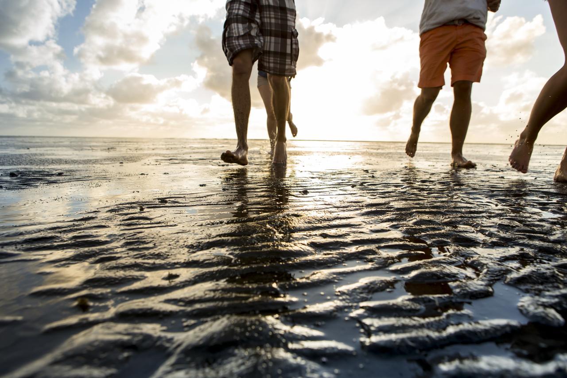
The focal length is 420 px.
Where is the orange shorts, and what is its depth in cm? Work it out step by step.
Position in the image: (452, 53)
Edge pixels: (419, 72), (486, 36)
Apparent span = √((486 - 419)² + (72 - 36)²) = 76 px
Actual span ≈ 51.0 cm
Depth = focal length · actual span / apparent span = 420 · 51.0 / 76 = 281.8 cm
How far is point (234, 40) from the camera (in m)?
2.478
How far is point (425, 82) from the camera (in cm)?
296.3
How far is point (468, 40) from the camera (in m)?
2.831
